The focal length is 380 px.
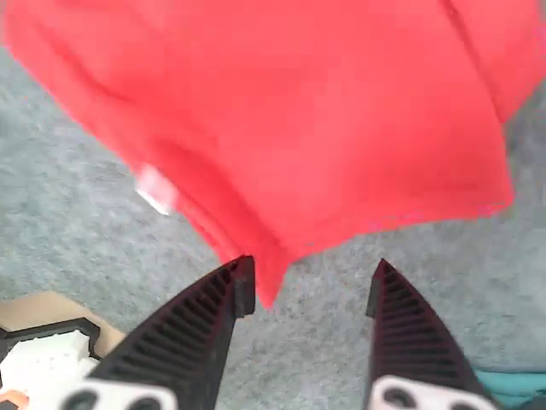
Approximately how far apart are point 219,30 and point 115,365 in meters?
0.136

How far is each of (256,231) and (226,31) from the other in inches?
3.97

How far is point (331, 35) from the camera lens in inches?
6.36

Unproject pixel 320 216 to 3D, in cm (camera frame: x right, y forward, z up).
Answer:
(2.1, 20.6, -0.6)

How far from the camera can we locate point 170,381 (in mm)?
79

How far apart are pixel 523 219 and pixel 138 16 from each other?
0.209 meters

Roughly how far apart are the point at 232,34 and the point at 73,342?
0.213 meters

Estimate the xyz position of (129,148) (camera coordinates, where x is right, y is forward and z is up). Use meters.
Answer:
(-0.076, 0.193, 0.029)

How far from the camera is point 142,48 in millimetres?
169

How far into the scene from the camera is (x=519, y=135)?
180 millimetres

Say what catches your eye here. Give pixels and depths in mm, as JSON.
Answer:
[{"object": "red cloth shirt", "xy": [299, 127], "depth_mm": 183}]

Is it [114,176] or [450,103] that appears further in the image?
[114,176]

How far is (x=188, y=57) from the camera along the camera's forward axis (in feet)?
0.558

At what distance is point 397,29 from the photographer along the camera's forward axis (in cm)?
15.8

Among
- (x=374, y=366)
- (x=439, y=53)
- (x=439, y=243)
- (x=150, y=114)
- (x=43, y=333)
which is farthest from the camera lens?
(x=43, y=333)

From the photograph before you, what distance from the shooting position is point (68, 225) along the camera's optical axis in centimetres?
21.7

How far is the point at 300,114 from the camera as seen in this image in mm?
179

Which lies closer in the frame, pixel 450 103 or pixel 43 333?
pixel 450 103
